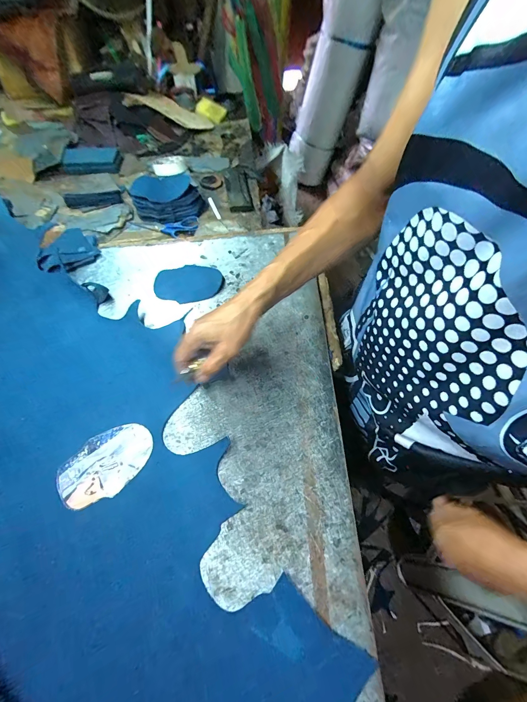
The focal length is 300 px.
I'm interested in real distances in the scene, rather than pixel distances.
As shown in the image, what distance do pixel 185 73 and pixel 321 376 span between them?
1071 mm

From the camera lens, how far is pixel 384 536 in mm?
1147

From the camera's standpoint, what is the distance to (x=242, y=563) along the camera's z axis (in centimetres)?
36.2

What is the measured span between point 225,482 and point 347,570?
0.179m

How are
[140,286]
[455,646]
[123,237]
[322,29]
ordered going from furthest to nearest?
1. [322,29]
2. [455,646]
3. [123,237]
4. [140,286]

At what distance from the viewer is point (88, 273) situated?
22.78 inches

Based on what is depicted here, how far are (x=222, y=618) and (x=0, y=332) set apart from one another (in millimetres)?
573

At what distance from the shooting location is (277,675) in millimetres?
314

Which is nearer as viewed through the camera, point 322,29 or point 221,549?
point 221,549

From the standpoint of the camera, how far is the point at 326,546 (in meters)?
0.365

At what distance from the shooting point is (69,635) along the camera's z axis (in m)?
0.328

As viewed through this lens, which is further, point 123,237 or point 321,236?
point 123,237

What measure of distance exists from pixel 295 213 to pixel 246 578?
106.2cm

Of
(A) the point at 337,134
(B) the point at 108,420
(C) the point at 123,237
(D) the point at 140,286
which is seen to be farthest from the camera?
(A) the point at 337,134

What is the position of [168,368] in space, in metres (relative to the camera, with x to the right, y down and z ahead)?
(-0.157, 0.029, 0.491)

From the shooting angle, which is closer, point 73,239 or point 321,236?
point 321,236

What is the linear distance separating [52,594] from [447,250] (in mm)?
546

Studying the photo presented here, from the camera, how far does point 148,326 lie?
51.8cm

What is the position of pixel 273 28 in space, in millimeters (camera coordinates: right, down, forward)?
(33, -1038, 952)

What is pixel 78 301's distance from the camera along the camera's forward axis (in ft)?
1.810

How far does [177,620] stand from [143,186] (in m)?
0.752

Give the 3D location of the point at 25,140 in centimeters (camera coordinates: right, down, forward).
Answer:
(-70.0, -61.9, 87.1)

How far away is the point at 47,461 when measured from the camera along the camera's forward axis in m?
0.434
